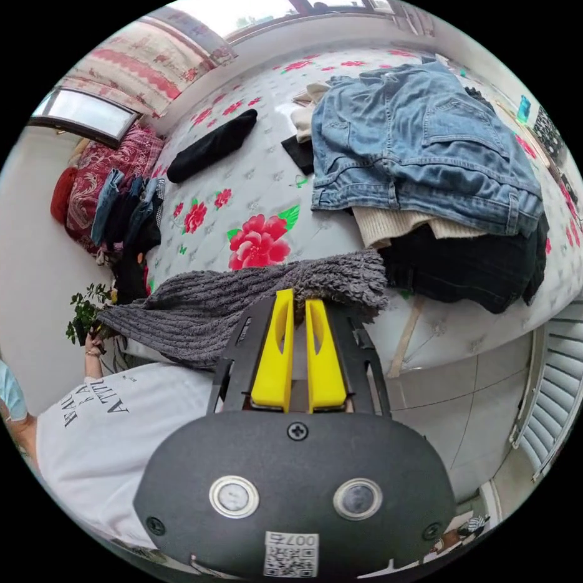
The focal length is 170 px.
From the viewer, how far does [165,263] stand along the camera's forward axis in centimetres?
66.0

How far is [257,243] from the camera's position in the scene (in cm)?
45.3

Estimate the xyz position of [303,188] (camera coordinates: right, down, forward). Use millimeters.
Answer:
(31, -269, 414)

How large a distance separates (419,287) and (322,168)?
0.360 m

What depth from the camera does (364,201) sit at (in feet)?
0.861

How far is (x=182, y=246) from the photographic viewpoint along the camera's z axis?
2.006 feet

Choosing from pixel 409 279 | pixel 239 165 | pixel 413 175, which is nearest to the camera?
pixel 413 175

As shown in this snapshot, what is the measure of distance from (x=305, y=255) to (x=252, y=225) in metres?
0.192

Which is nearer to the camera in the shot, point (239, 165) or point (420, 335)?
point (420, 335)

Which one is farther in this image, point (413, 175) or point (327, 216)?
point (327, 216)

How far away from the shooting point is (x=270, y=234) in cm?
43.8

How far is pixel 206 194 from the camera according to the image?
584 mm

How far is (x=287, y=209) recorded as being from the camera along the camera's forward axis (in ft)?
1.398

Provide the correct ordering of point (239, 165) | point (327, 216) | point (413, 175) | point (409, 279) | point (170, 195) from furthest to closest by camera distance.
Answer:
1. point (170, 195)
2. point (239, 165)
3. point (327, 216)
4. point (409, 279)
5. point (413, 175)

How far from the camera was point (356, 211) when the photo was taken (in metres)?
0.295

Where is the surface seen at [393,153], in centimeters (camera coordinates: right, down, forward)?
(15.8, -21.6, 19.6)

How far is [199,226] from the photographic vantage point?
57.4cm

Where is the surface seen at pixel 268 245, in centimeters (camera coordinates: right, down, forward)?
(-5.9, -11.8, 43.8)

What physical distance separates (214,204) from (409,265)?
24.72 inches

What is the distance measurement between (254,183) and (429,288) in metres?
0.541

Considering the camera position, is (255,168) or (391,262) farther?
(255,168)

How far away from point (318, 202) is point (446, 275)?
0.962 ft

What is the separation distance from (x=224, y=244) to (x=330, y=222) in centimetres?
31.9
